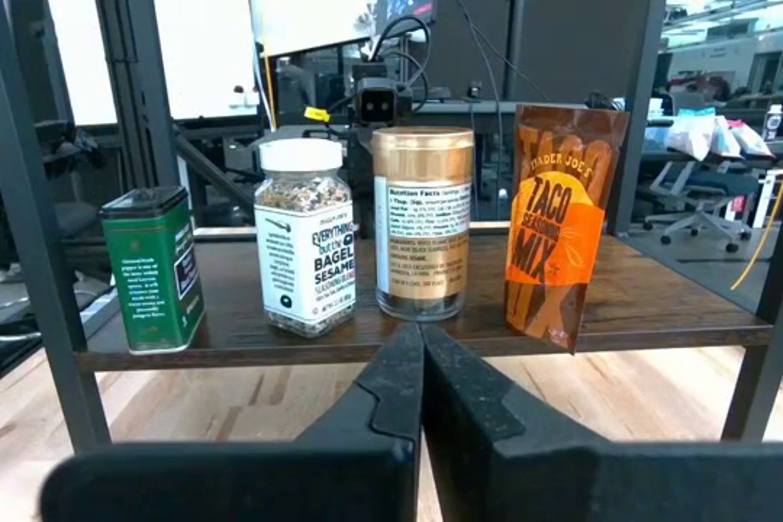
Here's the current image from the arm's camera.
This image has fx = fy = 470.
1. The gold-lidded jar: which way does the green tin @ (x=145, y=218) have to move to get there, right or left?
right
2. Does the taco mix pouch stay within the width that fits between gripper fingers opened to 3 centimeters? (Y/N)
N
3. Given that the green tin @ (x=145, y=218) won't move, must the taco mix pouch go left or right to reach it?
left
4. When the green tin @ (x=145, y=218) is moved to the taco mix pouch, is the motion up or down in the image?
up
